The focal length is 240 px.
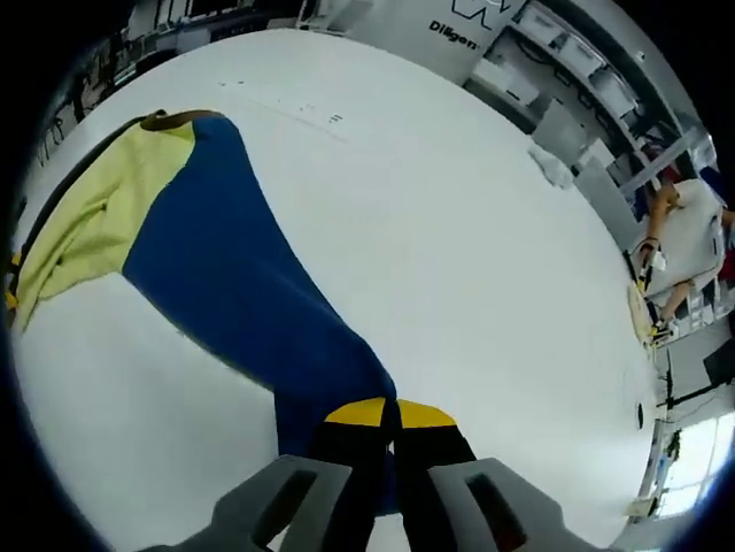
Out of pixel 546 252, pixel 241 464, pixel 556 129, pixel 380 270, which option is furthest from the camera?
pixel 556 129

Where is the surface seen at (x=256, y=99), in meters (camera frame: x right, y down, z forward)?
(-0.167, -0.251, 0.219)

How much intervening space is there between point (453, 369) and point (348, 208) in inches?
6.09

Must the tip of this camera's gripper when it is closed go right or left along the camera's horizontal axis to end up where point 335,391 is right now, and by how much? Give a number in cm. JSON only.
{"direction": "left", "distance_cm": 3.7}

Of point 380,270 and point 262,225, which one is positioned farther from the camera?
point 380,270

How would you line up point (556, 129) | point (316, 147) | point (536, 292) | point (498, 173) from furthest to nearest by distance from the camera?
point (556, 129) → point (498, 173) → point (536, 292) → point (316, 147)

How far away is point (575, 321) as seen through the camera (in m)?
0.27

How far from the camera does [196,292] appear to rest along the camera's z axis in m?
0.12

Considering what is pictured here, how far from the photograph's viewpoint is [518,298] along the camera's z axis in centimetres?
23.0

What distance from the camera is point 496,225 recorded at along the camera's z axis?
10.36 inches

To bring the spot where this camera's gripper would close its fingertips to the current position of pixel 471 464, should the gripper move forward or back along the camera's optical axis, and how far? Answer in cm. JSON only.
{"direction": "back", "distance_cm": 7.4}

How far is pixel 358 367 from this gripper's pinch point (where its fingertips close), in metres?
0.03

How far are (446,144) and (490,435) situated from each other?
362 mm

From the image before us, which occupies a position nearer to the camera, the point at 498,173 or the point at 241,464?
the point at 241,464

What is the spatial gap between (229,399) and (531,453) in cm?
26.9

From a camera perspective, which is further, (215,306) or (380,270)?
(380,270)

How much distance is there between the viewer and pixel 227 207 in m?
0.14

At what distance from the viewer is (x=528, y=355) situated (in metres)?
0.21

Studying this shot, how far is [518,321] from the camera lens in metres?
0.22

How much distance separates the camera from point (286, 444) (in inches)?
4.55

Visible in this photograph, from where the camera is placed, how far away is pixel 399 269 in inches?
7.47

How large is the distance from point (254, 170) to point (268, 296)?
12.6 centimetres

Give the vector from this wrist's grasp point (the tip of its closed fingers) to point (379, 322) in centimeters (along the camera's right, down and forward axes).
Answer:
(-1.3, -3.1, 4.0)

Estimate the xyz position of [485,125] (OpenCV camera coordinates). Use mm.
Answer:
(232, -361, 419)

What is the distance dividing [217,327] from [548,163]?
676 millimetres

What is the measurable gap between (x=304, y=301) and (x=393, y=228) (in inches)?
4.07

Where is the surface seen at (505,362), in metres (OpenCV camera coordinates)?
(0.113, 0.069, 0.194)
